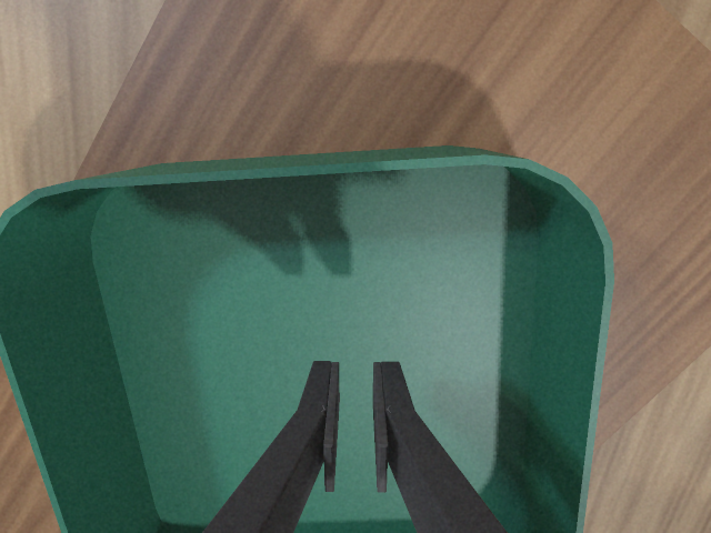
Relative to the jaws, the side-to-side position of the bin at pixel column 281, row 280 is 30 mm to the left.
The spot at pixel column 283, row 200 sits 73 mm from the gripper's fingertips.
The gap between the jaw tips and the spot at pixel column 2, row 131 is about 160 mm.
